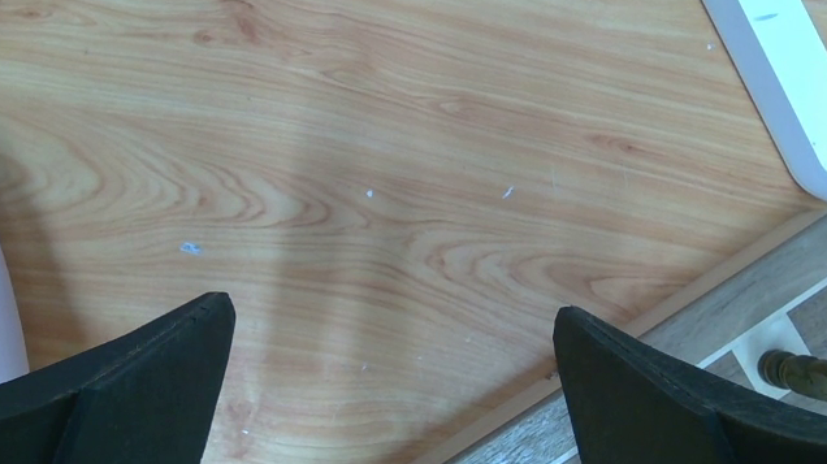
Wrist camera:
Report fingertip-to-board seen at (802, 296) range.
Approximately 8.1 inches
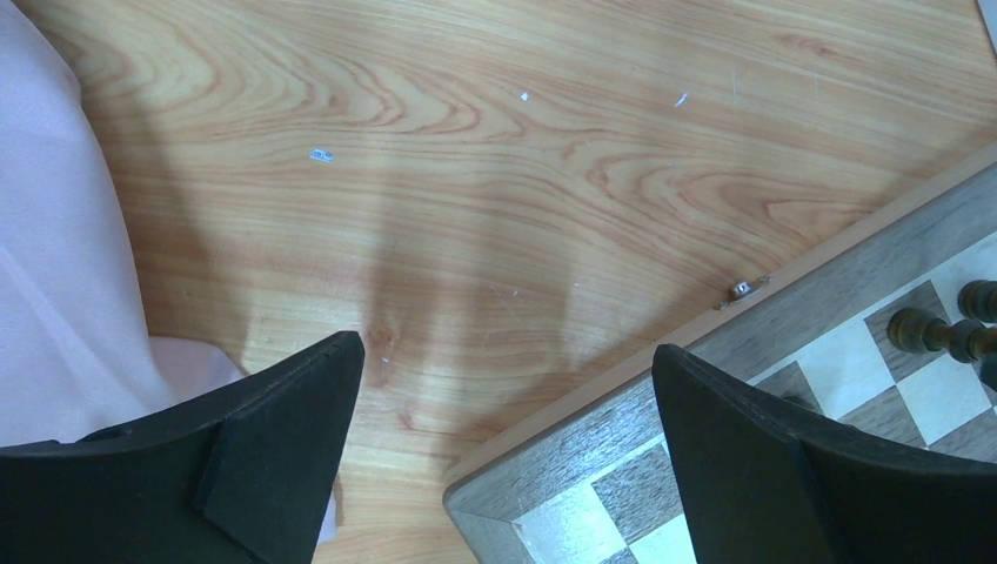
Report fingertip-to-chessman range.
Approximately 6.2 inches
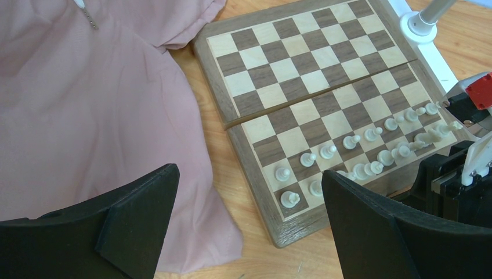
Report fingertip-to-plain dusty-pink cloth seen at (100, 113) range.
Approximately 6.2 inches
